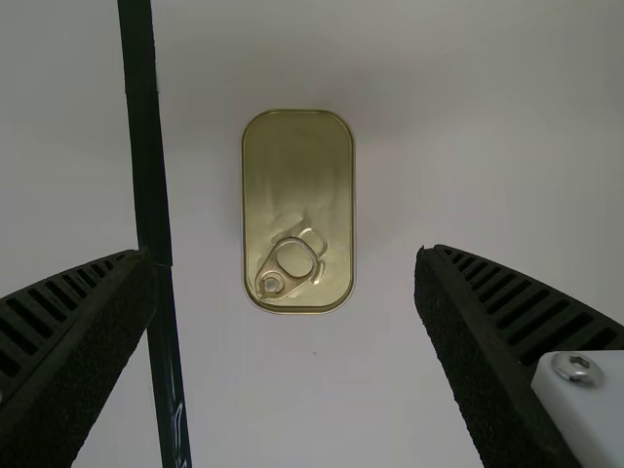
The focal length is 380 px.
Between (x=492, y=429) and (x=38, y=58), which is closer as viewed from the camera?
(x=492, y=429)

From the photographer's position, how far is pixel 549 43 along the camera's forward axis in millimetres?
238

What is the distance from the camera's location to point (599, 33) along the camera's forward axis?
23.9 cm

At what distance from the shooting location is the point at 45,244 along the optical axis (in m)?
0.229

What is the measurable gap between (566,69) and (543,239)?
0.354 ft

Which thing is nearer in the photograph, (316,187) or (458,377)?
(458,377)

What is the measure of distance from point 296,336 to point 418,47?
0.194 meters

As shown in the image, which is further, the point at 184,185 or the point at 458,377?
the point at 184,185

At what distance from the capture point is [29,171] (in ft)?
0.746

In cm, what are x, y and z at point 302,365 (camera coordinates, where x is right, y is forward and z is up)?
(-0.6, 23.9, -8.2)

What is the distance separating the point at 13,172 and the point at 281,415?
0.220m

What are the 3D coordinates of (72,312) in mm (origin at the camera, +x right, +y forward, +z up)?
(-52, 82, -17)

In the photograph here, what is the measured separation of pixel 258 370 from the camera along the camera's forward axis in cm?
23.8

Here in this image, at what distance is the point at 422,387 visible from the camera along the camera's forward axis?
24.2cm

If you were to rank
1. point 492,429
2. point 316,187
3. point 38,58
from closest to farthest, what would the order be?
point 492,429 < point 316,187 < point 38,58

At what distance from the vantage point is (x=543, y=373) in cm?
6.2

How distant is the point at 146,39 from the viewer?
22.7cm

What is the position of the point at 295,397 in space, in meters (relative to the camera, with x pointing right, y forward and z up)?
(-0.010, 0.239, -0.103)

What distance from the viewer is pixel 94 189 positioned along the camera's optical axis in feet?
0.752

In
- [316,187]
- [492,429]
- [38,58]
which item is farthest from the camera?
[38,58]

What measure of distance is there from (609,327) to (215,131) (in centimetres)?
21.2

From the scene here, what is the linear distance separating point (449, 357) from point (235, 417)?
0.622 feet

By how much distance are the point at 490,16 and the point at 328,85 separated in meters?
0.111
